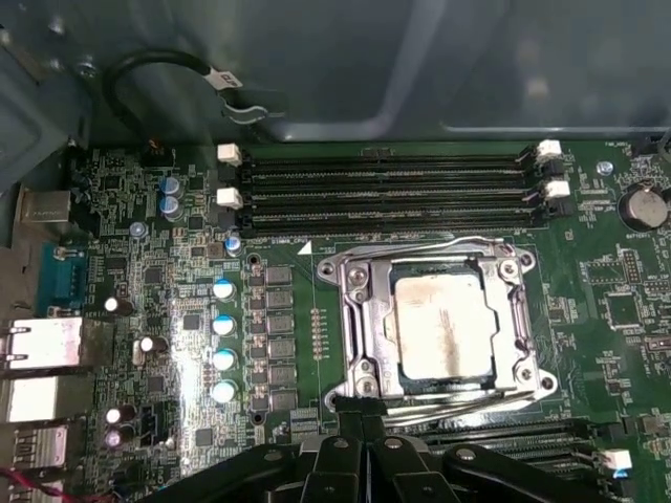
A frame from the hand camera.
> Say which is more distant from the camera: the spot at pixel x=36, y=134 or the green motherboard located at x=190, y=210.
the green motherboard located at x=190, y=210
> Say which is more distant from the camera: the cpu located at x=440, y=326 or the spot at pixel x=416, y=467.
the cpu located at x=440, y=326
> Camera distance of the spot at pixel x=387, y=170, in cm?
around 20.0 cm
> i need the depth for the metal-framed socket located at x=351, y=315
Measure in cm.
around 18.1 cm
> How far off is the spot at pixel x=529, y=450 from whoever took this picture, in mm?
around 176 mm
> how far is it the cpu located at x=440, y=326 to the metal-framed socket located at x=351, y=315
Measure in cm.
around 3.9 cm
